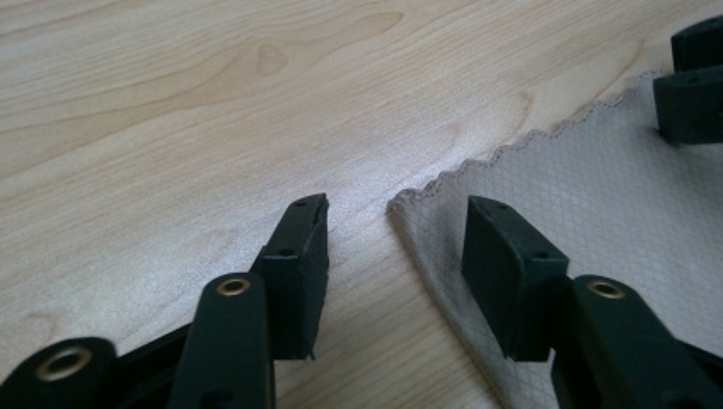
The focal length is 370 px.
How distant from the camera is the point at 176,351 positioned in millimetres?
65

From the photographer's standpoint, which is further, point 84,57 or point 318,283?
point 84,57

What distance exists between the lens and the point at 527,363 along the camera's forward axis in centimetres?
8.8

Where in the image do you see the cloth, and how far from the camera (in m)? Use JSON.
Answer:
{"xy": [595, 196], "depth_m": 0.124}

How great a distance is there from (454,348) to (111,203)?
0.364ft

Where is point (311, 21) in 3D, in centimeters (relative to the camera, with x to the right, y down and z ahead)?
(-2.0, -7.4, 14.9)

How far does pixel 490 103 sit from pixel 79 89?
0.148 m

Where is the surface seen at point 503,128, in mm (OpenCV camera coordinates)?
(51, -28, 134)

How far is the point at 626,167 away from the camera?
5.11 inches

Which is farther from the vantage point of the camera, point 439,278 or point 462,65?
point 462,65

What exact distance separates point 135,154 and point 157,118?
0.015 meters

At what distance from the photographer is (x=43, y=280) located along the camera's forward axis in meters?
0.103

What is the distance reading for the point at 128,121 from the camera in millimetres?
125

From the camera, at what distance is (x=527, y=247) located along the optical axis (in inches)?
2.79

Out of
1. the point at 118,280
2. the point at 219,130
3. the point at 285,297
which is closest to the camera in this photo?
the point at 285,297

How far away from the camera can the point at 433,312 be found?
10.6 centimetres

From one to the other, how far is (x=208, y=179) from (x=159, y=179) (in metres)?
0.015

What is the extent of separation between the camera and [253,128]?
12.7 centimetres
